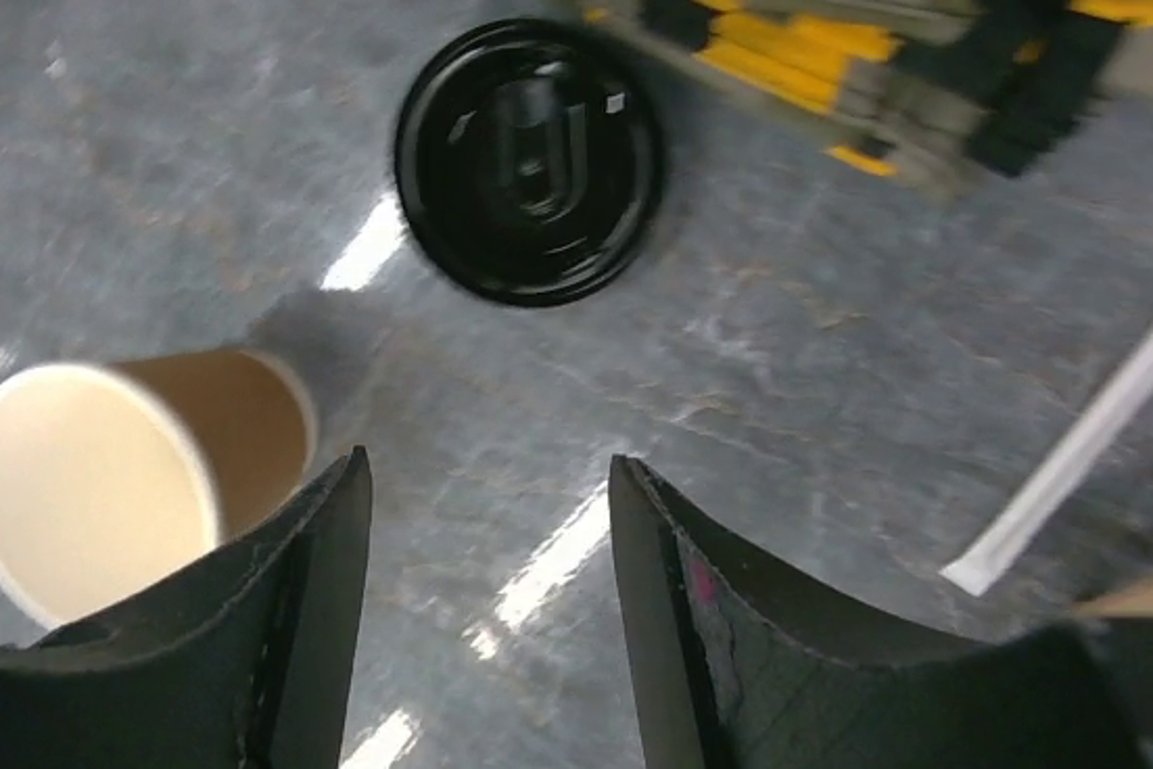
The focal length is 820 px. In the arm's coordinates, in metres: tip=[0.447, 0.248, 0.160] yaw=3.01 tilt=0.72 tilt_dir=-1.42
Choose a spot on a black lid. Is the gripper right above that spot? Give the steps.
Black lid: at (529, 138)
Spot straight below the gripper: (588, 350)
Gap right in the picture ≈ -0.019 m
Gap up in the picture ≈ 0.071 m
Picture right, in the arm's axes = (cos(yaw), sin(yaw)) = (cos(3.01), sin(3.01)) = (-0.991, 0.131)
Picture up, in the arm's axes = (-sin(yaw), cos(yaw)) = (-0.131, -0.991)
Move = gap right · picture right + gap up · picture up = -0.019 · (-0.991, 0.131) + 0.071 · (-0.131, -0.991) = (0.010, -0.073) m
New position = tip + move = (0.447, 0.248) + (0.010, -0.073) = (0.457, 0.175) m
Length of the move = √(0.010² + (-0.073)²) = 0.074 m
Lined up (within 0.02 m)? 0.074 ≥ 0.02, so no
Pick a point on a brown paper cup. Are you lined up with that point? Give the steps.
Brown paper cup: at (107, 475)
Spot straight below the gripper: (588, 350)
Gap right in the picture ≈ -0.128 m
Gap up in the picture ≈ -0.027 m
Picture right, in the arm's axes = (cos(yaw), sin(yaw)) = (cos(3.01), sin(3.01)) = (-0.991, 0.131)
Picture up, in the arm's axes = (-sin(yaw), cos(yaw)) = (-0.131, -0.991)
Move = gap right · picture right + gap up · picture up = -0.128 · (-0.991, 0.131) + (-0.027) · (-0.131, -0.991) = (0.130, 0.010) m
New position = tip + move = (0.447, 0.248) + (0.130, 0.010) = (0.577, 0.258) m
Length of the move = √(0.130² + 0.010²) = 0.130 m
Lined up (within 0.02 m)? 0.130 ≥ 0.02, so no
